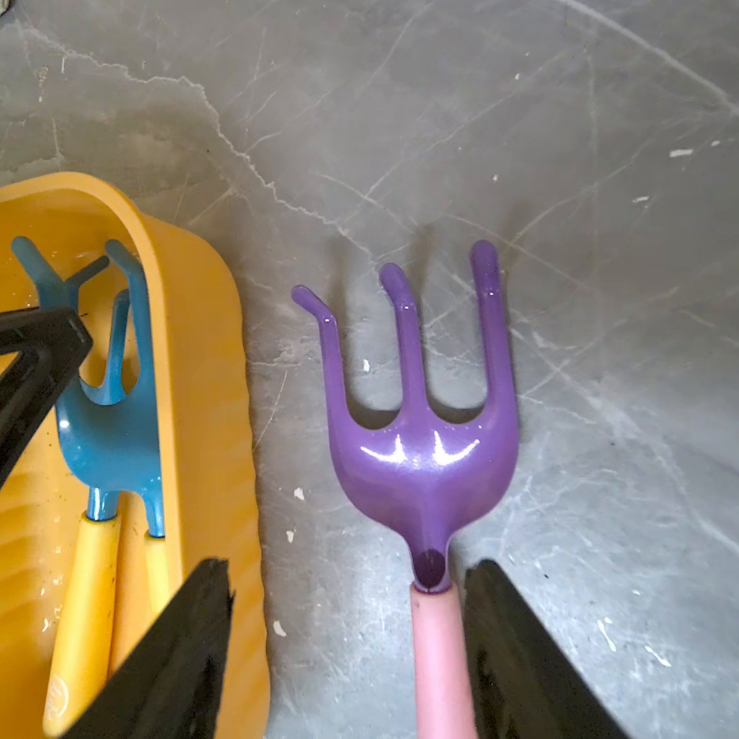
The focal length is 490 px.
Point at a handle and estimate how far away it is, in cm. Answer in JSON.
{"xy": [90, 599], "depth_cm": 22.6}
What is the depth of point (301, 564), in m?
0.21
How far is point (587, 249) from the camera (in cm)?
16.9
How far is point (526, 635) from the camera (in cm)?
7.3
